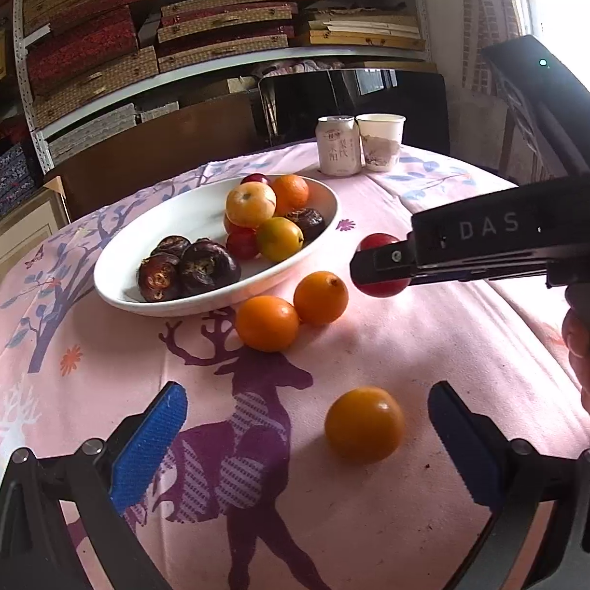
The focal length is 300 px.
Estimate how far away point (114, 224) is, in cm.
41.6
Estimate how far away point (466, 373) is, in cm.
15.8
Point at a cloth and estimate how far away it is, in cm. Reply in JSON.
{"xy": [250, 517], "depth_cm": 11.5}
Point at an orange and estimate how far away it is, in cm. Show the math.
Location: (320, 299)
Opposite edges: (309, 274), (333, 321)
Size in pixels = √((333 − 309)² + (321 − 274)²) = 53 px
Actual size ≈ 3.4 cm
Distance from the camera = focal length × actual size / size in pixels = 300 × 3.4 / 53 = 19.2 cm
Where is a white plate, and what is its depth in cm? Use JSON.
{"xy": [191, 214], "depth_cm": 35.3}
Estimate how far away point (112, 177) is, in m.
0.903
